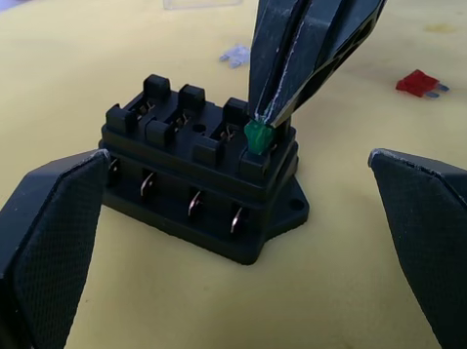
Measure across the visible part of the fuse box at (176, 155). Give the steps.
Real size ~ 7.9 cm
Edge pixels: (103, 125), (308, 209)
Apparent size = sqrt((308 - 103)**2 + (209 - 125)**2) = 222 px
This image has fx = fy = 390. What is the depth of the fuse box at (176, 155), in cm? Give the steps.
Depth = focal length * real size / apparent size = 390 * 7.9 / 222 = 13.9 cm
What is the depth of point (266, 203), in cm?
12.2
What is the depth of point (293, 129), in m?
0.136
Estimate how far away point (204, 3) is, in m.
0.327
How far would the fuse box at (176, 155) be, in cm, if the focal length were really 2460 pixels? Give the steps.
Depth = focal length * real size / apparent size = 2460 * 7.9 / 222 = 87.5 cm
